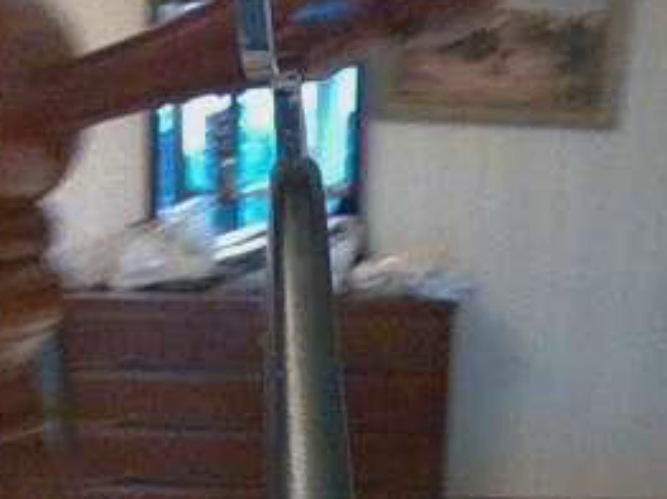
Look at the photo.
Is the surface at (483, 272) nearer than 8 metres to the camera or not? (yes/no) yes
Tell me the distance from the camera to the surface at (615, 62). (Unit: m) ~3.38 metres
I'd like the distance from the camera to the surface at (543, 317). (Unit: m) ~3.45 metres
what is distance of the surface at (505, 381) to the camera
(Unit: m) ~3.46 metres
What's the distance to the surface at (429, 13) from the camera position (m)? ~0.26 metres
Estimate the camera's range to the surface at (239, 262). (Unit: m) ~2.92 metres
